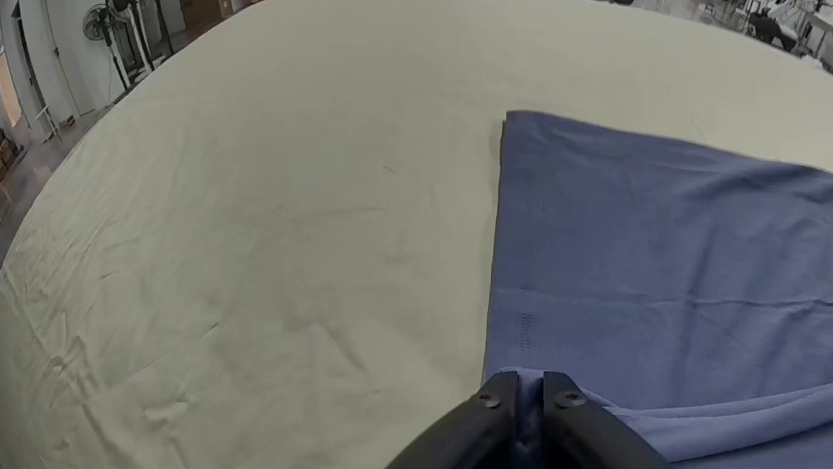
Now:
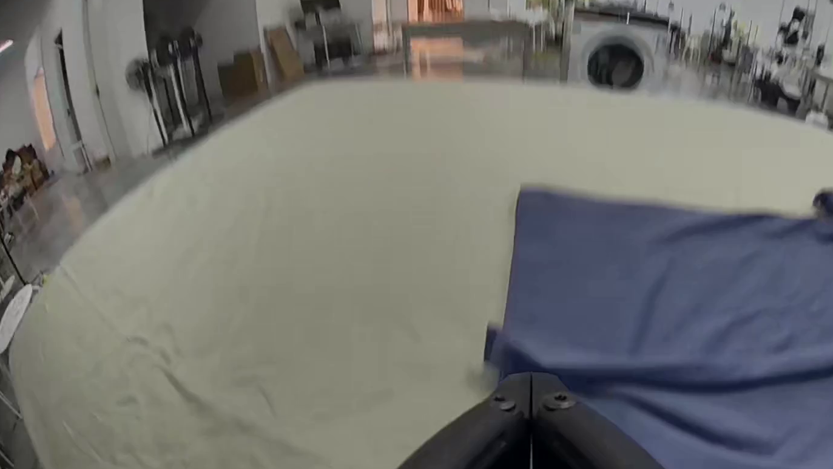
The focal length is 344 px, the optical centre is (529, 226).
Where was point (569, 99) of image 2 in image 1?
[561, 11]
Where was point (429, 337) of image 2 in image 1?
[369, 357]
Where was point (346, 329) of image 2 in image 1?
[258, 343]
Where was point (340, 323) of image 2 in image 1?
[251, 333]
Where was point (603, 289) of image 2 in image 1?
[621, 273]
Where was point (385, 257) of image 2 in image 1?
[311, 222]
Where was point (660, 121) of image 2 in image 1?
[668, 41]
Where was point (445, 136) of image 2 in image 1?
[407, 47]
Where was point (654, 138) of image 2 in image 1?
[665, 60]
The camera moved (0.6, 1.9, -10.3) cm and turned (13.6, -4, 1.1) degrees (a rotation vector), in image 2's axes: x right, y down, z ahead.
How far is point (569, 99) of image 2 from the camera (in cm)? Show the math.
In image 1: (561, 11)
Lens distortion: too large to triangulate
Depth by eye ≈ 79.8 cm
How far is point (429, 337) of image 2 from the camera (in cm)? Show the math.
In image 1: (369, 357)
Lens distortion: too large to triangulate
Depth by eye ≈ 24.0 cm
